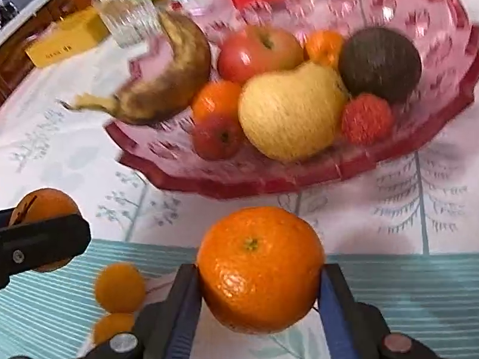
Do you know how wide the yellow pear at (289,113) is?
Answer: About 6.9 cm, judging by the image.
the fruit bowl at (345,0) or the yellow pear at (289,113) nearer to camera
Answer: That would be the yellow pear.
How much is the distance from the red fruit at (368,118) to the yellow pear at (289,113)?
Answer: Close to 4.7 cm.
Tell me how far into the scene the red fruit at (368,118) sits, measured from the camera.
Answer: Roughly 20.4 cm from the viewpoint.
